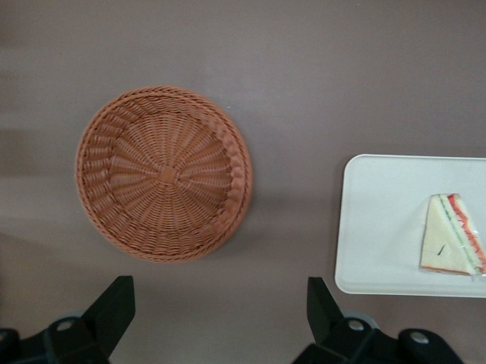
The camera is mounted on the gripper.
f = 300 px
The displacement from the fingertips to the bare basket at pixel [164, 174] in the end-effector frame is 13 centimetres left, 1 centimetre up and 36 centimetres forward.
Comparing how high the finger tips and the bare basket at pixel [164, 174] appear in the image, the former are lower.
